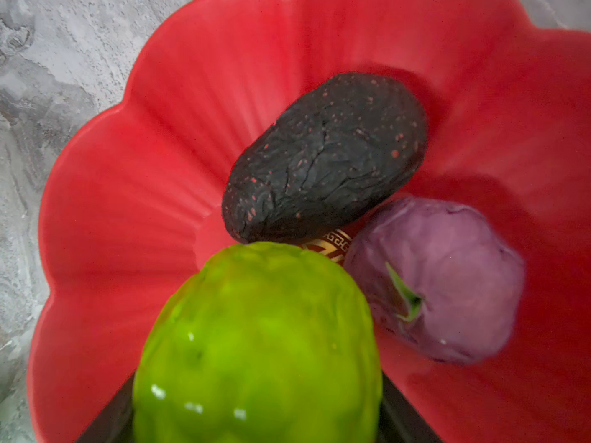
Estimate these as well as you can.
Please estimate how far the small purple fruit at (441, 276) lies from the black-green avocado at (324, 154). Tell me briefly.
approx 0.054 m
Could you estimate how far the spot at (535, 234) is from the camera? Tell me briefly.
Depth: 0.129 m.
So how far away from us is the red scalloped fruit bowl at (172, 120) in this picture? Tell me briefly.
Estimated at 0.131 m.
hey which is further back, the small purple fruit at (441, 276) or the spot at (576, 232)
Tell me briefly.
Probably the spot at (576, 232).
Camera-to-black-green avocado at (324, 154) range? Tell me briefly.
Estimated at 0.106 m.
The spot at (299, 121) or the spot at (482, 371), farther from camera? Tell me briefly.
the spot at (482, 371)
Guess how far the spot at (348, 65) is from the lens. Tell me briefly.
Roughly 0.139 m.
